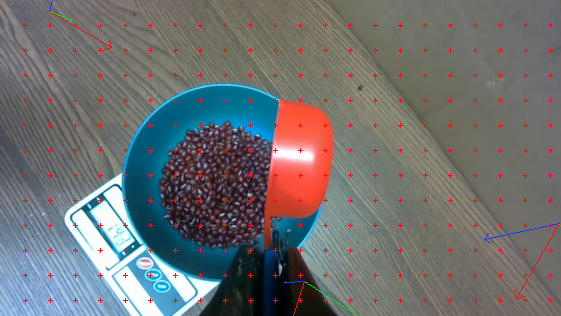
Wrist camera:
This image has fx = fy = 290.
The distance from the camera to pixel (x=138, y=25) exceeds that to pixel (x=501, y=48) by 68 millimeters.
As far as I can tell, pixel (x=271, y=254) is 85 millimeters from the camera.
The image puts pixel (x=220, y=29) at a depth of 382 millimeters.
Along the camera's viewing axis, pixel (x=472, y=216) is 398 millimeters out.
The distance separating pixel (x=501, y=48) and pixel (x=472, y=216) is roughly 227 millimeters.
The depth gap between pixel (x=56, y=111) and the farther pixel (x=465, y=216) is 82 millimeters.
